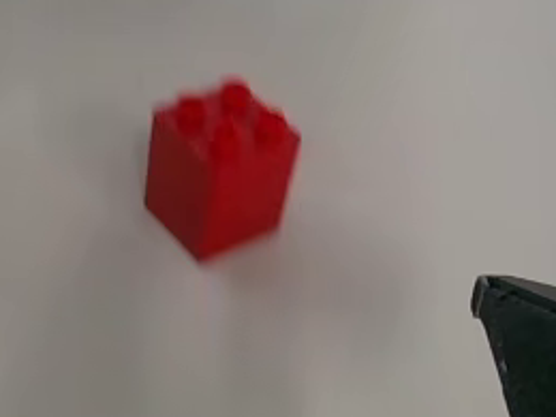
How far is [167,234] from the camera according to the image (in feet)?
0.844

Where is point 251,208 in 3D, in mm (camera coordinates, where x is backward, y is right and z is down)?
(-248, -8, 0)

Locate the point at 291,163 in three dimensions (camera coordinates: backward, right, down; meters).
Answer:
(-0.247, 0.003, -0.013)

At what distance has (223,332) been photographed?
0.763ft

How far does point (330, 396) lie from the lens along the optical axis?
8.76 inches

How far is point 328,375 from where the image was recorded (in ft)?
0.747

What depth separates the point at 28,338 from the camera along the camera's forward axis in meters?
0.218

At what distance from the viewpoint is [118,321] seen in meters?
0.229

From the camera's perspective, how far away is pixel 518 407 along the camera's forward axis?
9.8cm

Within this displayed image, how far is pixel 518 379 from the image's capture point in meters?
0.098

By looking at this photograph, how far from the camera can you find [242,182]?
23.8 centimetres

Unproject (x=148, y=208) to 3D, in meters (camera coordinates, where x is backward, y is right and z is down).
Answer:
(-0.263, -0.041, 0.000)
